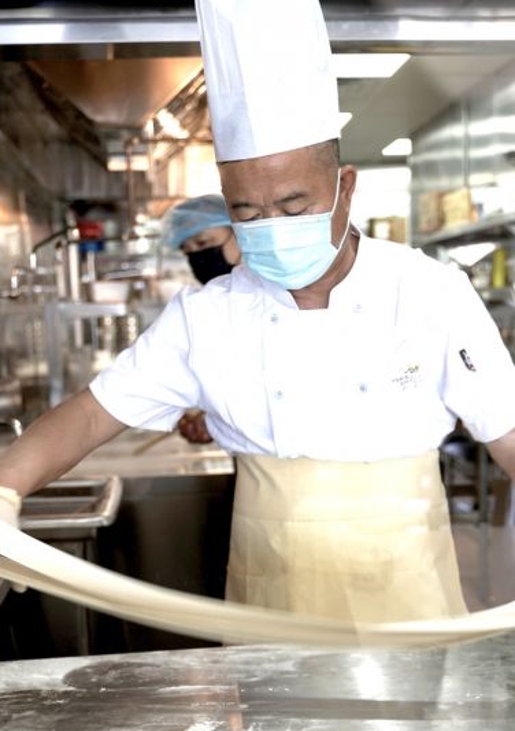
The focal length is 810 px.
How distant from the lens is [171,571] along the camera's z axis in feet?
7.76

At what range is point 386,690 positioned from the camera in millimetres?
876

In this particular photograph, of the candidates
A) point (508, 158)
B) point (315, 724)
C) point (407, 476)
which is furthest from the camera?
point (508, 158)

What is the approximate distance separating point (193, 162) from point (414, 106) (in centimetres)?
222

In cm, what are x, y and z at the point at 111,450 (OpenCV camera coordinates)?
(-52, 30, 286)

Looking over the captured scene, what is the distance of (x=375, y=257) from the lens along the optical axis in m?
1.34

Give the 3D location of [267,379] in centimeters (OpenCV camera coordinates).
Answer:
(2, 2, 130)

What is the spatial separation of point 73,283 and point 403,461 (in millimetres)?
3937

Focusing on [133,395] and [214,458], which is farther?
[214,458]

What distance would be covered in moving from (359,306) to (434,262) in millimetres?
157

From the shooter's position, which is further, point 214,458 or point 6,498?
point 214,458

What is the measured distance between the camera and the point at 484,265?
2.76 metres

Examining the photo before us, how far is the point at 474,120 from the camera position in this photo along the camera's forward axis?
7.84 ft

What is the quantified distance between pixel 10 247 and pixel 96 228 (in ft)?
1.28

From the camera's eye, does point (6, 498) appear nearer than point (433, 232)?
Yes

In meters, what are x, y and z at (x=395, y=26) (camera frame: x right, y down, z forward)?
(0.29, -0.70, 1.69)

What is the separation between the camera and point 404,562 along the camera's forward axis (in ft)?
4.35

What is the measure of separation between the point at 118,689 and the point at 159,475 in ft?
5.08

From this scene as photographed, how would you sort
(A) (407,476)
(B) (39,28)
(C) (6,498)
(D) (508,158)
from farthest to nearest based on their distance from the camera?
1. (D) (508,158)
2. (B) (39,28)
3. (A) (407,476)
4. (C) (6,498)

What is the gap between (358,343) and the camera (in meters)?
1.31

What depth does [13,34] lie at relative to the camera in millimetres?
1642

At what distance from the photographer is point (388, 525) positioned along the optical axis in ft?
4.32

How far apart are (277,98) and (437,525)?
2.42 feet
